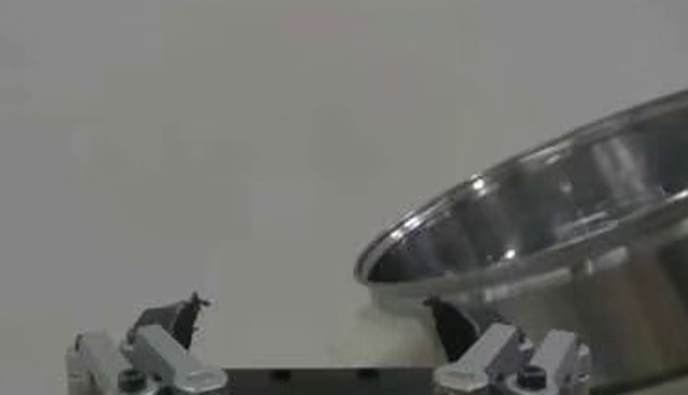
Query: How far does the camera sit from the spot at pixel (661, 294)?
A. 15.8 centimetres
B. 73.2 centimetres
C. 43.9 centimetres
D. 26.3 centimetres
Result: D
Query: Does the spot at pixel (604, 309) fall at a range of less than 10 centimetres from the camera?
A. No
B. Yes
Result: A
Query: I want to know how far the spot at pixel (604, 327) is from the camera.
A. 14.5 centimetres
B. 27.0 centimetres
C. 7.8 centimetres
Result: B
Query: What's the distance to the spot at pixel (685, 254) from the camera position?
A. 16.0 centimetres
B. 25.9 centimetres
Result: B
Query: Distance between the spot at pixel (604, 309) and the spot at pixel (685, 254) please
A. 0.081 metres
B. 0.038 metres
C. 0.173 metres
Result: B
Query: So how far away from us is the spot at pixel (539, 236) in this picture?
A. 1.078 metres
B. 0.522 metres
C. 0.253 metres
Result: B
